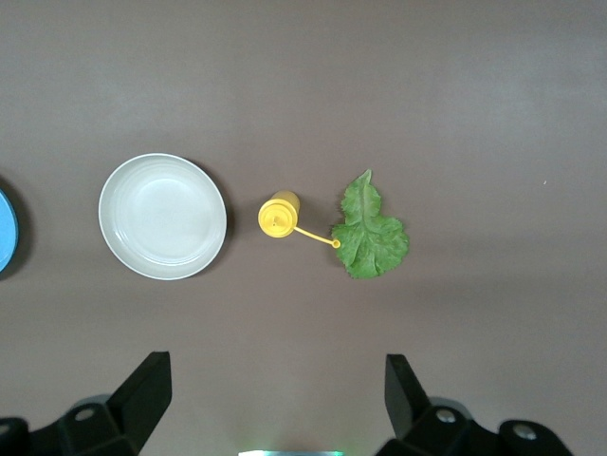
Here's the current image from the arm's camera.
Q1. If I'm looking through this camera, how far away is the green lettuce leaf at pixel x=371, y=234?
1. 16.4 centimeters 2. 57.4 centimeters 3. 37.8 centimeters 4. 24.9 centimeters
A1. 2.

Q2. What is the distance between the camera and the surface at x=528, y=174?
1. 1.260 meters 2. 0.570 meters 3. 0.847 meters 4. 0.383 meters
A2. 2.

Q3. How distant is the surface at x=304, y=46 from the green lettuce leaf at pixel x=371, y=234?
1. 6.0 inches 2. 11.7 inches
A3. 2.

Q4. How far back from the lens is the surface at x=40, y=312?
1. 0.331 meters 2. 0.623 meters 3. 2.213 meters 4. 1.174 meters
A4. 2.

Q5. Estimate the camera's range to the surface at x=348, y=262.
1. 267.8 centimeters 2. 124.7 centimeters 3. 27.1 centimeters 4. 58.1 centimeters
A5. 4.

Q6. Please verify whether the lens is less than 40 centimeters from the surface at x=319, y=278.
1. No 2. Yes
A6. 1.

